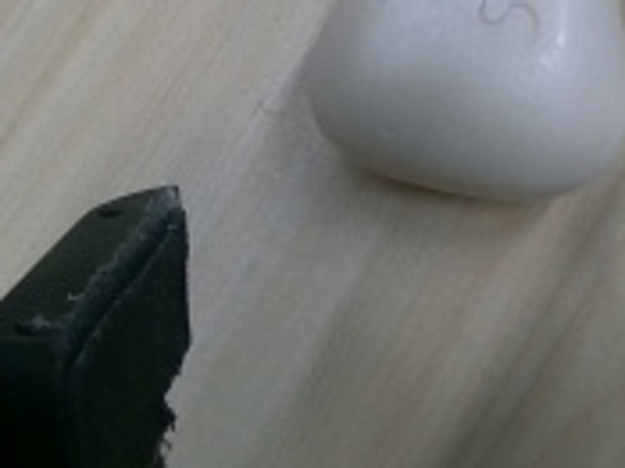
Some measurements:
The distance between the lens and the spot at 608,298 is 13.3 centimetres.
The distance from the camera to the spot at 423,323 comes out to 13.8 centimetres.
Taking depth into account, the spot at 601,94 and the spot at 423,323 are 5.0 centimetres apart.
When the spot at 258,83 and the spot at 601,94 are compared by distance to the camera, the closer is the spot at 601,94.
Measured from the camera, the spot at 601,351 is 13.1 centimetres away.
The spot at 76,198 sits 15.4 centimetres from the camera.
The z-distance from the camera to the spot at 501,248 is 13.7 centimetres.
